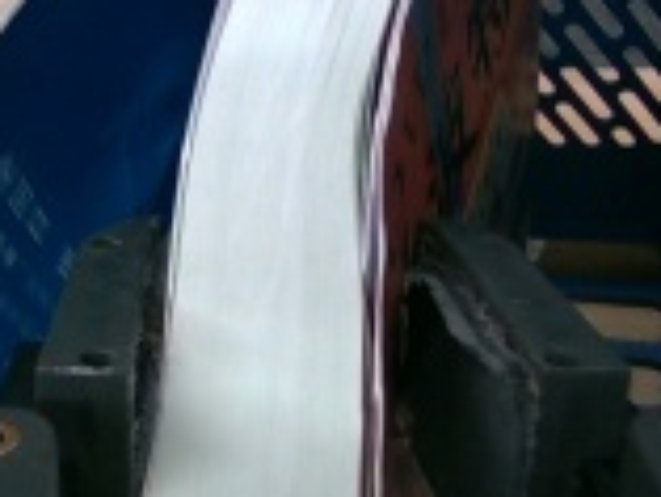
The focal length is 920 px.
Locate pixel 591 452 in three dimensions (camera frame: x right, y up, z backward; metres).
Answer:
(0.020, -0.016, -0.074)

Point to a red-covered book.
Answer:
[309,275]

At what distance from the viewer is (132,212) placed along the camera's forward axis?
0.510 feet

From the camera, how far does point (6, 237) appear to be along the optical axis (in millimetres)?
123

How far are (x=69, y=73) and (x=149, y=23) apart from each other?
0.86 inches

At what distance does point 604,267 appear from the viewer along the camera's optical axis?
13.65 inches

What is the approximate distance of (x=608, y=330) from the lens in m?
0.333

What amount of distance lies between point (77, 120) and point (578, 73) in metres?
0.196

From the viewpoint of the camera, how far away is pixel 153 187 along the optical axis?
16.1 cm

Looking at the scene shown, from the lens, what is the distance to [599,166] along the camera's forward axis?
1.057 feet

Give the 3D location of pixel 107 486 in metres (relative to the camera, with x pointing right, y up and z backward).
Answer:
(-0.018, -0.019, -0.071)

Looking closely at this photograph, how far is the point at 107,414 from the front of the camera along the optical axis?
7.0 cm

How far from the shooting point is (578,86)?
29.5 centimetres
